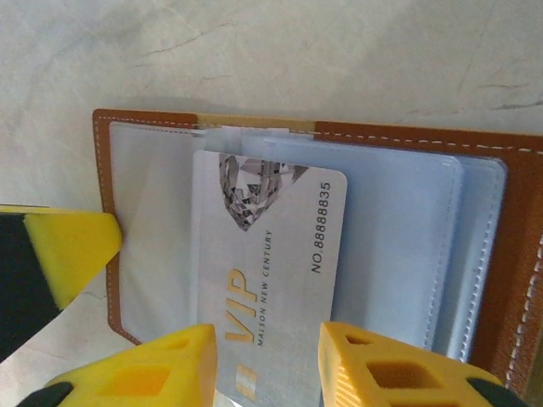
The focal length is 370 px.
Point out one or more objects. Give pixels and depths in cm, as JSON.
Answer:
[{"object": "pale credit card", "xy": [267, 279], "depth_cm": 11.1}, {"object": "card holder", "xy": [518, 261], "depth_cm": 7.9}]

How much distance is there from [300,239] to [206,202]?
36 mm

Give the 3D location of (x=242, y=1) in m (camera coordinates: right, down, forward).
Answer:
(-0.009, -0.063, 0.113)

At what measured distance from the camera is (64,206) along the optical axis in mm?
185

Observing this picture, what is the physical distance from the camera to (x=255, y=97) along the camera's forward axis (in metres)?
0.12

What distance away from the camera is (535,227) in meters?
0.08

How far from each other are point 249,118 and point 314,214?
0.04 m

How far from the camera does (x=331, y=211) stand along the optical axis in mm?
97

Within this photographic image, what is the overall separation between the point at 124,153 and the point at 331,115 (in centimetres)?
9.1

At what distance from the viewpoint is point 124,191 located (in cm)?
15.4

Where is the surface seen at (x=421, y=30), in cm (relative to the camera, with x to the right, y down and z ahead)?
(3.6, -4.2, 8.8)

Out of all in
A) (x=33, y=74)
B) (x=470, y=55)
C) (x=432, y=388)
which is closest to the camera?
(x=432, y=388)

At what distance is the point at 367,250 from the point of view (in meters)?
0.09

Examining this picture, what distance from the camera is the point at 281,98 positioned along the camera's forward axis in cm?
11.1

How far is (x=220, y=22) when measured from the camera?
0.386 ft

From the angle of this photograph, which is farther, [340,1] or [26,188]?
[26,188]

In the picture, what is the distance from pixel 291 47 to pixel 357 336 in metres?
0.08

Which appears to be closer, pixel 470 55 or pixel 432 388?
pixel 432 388
